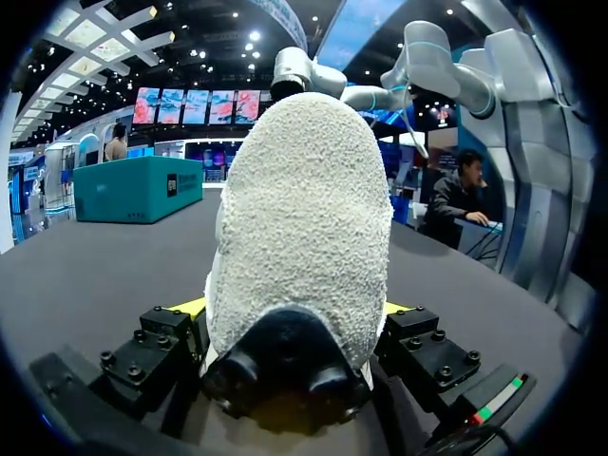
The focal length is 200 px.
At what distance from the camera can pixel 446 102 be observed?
9.462ft

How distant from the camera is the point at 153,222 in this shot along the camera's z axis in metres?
0.342

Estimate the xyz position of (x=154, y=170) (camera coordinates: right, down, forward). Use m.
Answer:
(-0.291, -0.116, 0.321)

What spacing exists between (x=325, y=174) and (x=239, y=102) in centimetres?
569.9

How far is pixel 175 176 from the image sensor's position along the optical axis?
425 mm

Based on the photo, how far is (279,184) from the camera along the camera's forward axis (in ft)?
0.200

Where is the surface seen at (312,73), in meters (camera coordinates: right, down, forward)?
(0.038, -0.409, 0.420)

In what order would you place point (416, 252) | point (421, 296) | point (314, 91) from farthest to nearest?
1. point (314, 91)
2. point (416, 252)
3. point (421, 296)

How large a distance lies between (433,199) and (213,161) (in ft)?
16.829

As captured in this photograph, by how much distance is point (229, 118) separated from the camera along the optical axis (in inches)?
178.11

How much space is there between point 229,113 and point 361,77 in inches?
140.98

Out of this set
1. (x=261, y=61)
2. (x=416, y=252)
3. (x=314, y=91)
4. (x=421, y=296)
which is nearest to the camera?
(x=421, y=296)

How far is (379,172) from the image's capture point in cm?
6.5

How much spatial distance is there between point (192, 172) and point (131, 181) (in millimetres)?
254

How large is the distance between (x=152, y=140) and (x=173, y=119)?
2.659 ft

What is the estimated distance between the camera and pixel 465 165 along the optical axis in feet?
2.975

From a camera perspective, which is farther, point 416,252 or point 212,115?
point 212,115

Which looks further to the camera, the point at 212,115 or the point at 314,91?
the point at 212,115

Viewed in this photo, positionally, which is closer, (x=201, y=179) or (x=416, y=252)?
(x=416, y=252)

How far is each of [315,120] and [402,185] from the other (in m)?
2.649

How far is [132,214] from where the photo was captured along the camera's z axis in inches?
12.55

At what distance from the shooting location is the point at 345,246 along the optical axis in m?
0.060

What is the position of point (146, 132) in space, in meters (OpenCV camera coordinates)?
(-4.117, -2.594, 3.876)
